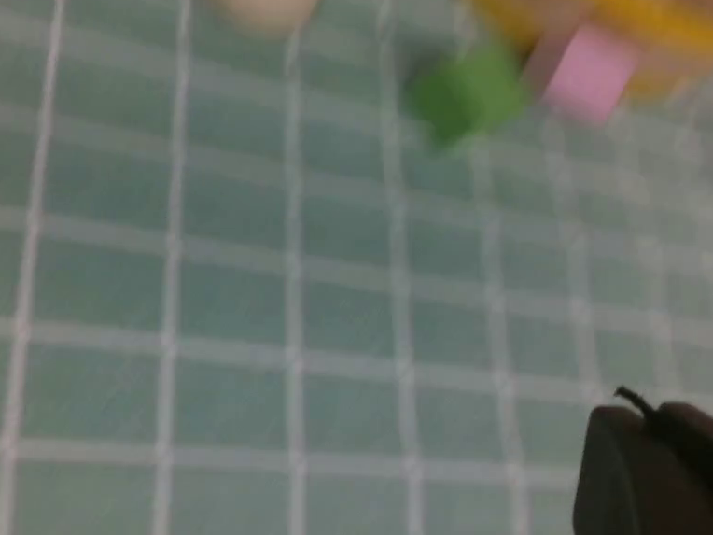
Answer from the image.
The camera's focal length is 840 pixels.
Figure out whether the spot at pixel (x=270, y=208) or the spot at pixel (x=14, y=215) is nearer the camera.
the spot at pixel (x=14, y=215)
Figure out whether the spot at pixel (x=300, y=170) or the spot at pixel (x=85, y=254) is nearer the camera.
the spot at pixel (x=85, y=254)
Figure out whether the spot at pixel (x=27, y=492) or the spot at pixel (x=455, y=156) is nearer the camera.
the spot at pixel (x=27, y=492)
How far apart, point to point, are the spot at pixel (x=300, y=170) and the spot at pixel (x=57, y=286)?
4.2 inches
